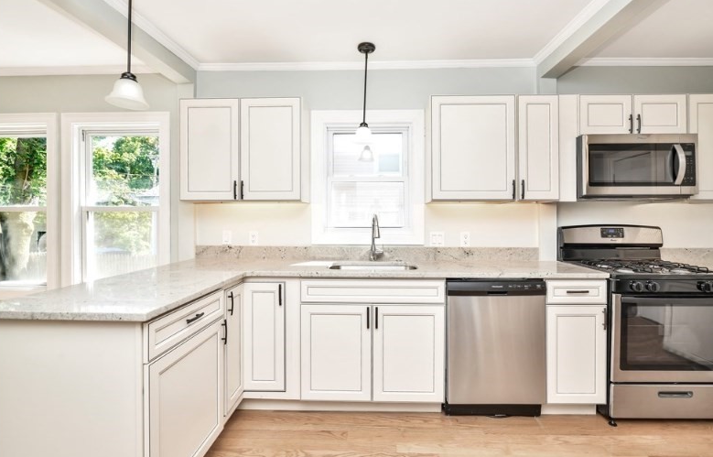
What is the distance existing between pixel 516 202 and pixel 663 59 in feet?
5.26

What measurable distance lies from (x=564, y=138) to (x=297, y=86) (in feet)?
6.55

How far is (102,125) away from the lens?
315cm

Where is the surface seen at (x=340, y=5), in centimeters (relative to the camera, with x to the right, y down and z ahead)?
(-9, -130, 229)

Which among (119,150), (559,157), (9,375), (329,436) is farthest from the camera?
(119,150)

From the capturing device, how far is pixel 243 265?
107 inches

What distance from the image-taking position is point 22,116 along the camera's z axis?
3.14m

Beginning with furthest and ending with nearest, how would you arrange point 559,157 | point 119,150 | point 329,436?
point 119,150 → point 559,157 → point 329,436

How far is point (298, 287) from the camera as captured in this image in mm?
2447

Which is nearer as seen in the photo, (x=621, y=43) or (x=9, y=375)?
(x=9, y=375)

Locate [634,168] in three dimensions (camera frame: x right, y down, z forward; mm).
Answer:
(1843, -393, 2568)

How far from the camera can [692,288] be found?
2.27m

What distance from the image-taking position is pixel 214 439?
2012mm

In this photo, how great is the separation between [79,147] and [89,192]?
360mm

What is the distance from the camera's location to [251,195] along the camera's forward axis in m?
2.77

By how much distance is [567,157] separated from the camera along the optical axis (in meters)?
2.67

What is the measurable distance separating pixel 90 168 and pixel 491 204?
320cm

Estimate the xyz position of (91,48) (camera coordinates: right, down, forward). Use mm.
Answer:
(-1886, -1286, 2846)

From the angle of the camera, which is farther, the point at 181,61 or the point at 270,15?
the point at 181,61

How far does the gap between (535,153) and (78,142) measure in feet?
11.4

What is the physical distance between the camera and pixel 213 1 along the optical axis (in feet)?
7.47

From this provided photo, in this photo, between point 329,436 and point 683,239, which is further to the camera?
point 683,239

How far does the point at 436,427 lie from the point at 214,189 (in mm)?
2125
